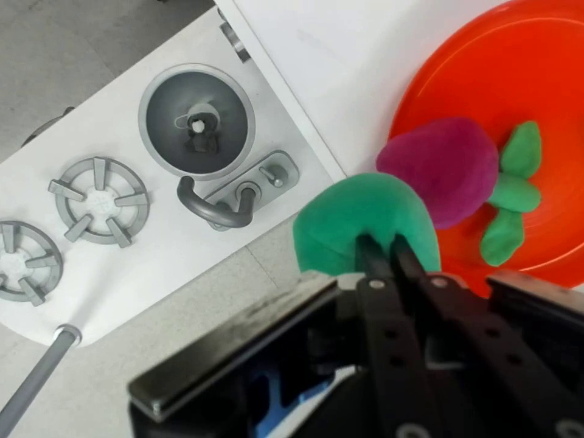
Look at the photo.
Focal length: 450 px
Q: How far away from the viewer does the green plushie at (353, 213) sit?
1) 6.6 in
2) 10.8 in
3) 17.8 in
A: 1)
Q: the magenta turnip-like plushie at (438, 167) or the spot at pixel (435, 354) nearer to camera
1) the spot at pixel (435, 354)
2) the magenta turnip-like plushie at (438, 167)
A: 1)
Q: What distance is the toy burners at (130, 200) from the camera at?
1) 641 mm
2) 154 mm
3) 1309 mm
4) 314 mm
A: 1)
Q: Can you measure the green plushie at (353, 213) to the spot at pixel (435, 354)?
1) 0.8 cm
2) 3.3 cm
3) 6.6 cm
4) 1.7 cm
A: 3)
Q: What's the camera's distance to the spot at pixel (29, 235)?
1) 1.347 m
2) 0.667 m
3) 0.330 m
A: 2)
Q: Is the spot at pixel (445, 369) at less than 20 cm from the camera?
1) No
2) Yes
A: 2)
